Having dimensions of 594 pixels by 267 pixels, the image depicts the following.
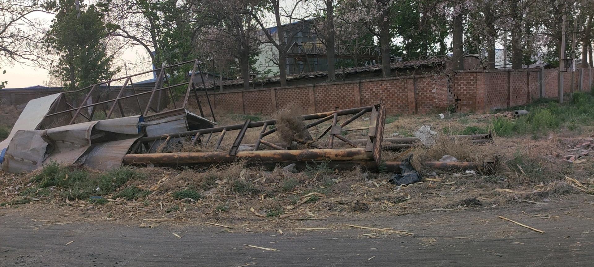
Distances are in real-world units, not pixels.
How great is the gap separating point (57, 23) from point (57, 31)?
576mm

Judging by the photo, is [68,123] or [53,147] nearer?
[53,147]

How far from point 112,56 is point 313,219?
21981 millimetres

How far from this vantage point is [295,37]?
38.5m

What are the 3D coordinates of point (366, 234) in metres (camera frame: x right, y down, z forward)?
(0.78, 1.13, 4.44)

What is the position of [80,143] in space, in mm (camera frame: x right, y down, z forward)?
(-4754, 214, 8672)

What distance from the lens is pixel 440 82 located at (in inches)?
724

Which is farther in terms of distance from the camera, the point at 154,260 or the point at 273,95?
the point at 273,95

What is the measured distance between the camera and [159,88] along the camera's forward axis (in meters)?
10.6

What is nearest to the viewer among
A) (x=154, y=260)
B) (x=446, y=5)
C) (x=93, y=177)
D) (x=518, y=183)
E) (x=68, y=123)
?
(x=154, y=260)

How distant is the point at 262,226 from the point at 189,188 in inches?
94.2

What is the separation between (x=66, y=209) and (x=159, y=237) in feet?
8.50

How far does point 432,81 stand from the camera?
1867 centimetres

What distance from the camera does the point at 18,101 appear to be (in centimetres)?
2427

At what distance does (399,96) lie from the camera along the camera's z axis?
19781mm

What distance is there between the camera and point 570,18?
72.7 ft

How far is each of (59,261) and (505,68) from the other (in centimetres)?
2910

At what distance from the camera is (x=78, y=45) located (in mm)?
21297

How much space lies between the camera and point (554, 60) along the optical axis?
129ft

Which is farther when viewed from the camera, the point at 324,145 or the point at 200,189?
the point at 324,145

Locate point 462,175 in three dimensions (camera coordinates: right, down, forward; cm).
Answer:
(279, 70, 664)

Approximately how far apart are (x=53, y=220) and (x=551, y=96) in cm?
2724

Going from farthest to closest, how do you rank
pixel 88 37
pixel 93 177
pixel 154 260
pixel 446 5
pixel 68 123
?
pixel 88 37, pixel 446 5, pixel 68 123, pixel 93 177, pixel 154 260
